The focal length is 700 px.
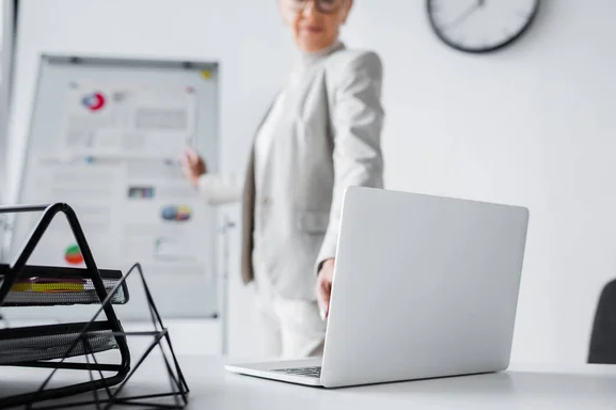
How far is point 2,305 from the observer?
21.6 inches

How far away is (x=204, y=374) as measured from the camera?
828 mm

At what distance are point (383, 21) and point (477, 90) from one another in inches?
18.6

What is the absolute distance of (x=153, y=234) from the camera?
8.23 ft

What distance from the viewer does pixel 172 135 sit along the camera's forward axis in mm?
2607

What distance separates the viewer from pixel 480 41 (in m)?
2.60

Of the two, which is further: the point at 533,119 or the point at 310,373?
the point at 533,119

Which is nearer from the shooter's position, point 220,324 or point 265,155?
point 265,155

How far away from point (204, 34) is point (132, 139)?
0.69 m

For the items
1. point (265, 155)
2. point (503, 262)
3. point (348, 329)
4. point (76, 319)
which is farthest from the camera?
point (76, 319)

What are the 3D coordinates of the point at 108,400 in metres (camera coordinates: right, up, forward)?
(-0.14, -0.14, 0.50)

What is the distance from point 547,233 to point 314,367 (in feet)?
5.93

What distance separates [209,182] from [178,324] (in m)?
0.82

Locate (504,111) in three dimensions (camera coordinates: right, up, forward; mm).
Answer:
(722, 343, 2573)

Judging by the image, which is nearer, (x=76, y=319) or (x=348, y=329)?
(x=348, y=329)

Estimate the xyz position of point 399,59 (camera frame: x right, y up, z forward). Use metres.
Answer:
(0.36, 0.57, 2.75)

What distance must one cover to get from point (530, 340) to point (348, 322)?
76.9 inches

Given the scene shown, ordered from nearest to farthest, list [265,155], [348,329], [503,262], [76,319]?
[348,329] → [503,262] → [265,155] → [76,319]

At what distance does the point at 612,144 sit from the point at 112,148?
1759mm

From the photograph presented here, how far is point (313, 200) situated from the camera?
1796mm

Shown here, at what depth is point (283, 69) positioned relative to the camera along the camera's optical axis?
3.01 metres

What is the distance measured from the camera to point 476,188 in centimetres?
258

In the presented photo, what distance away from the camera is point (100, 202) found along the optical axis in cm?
249
